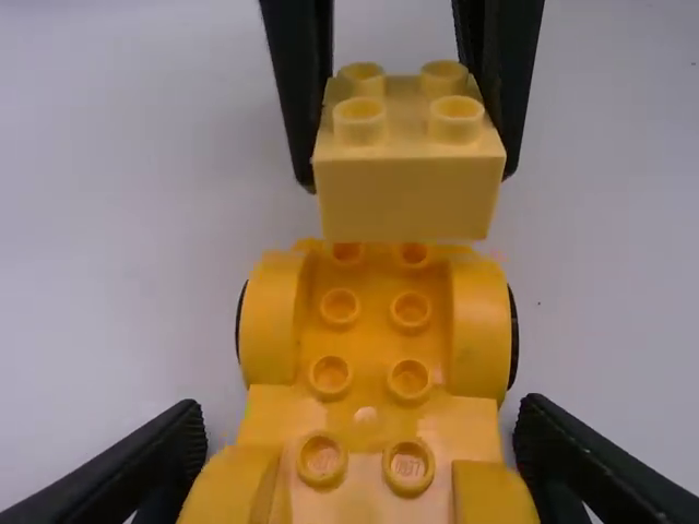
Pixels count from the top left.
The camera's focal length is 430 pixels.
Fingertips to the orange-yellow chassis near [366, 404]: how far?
0.011 m
